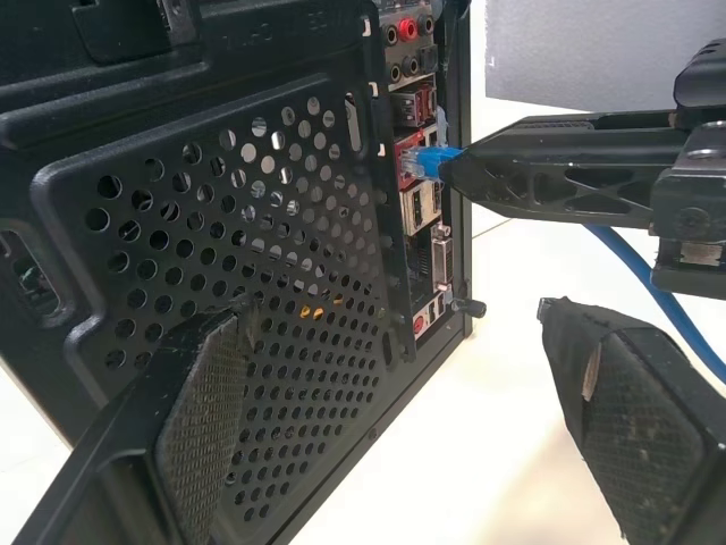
The image puts the spot at column 107, row 189 at a depth of 4 inches.
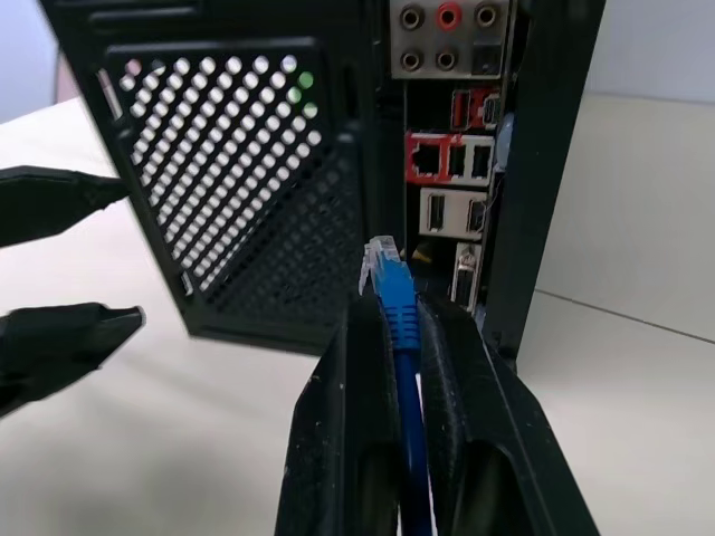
The image puts the spot at column 466, row 166 at a depth of 6 inches.
